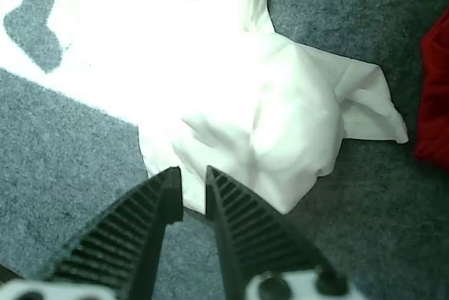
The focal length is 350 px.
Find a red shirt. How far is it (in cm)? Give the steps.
Pixel: (436, 102)
Edge pixels: (433, 24), (433, 163)
Apparent size = 163 − 24 = 139 px
Actual size ≈ 10.0 cm
Depth = focal length × actual size ÷ apparent size = 350 × 10.0 ÷ 139 = 25.2 cm
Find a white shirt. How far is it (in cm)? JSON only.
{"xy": [265, 102], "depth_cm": 24.7}
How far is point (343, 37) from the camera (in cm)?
27.9
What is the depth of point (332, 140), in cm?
23.5
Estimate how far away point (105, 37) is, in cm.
34.1
